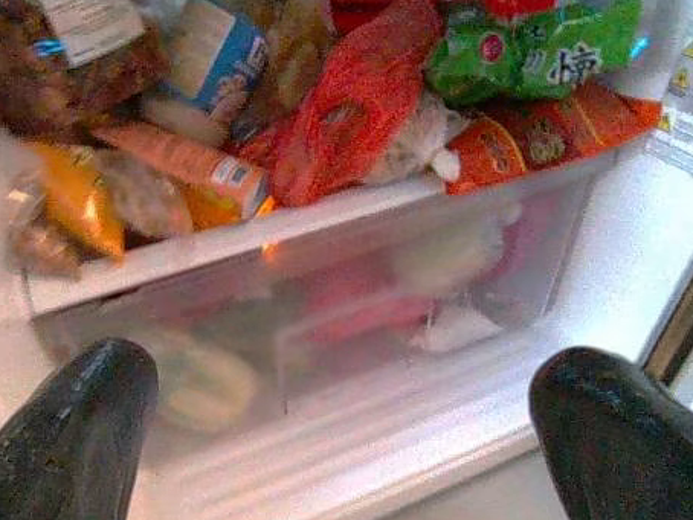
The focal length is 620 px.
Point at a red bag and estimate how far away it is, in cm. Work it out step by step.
Location: (348, 119)
Endpoints: (276, 200), (434, 8)
Size in pixels = √((434 − 276)² + (200 − 8)²) = 249 px
Real size ≈ 18.9 cm
Distance = focal length × real size / size in pixels = 620 × 18.9 / 249 = 47.1 cm
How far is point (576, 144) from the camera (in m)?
0.529
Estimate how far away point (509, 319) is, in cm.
72.7
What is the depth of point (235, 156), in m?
0.521
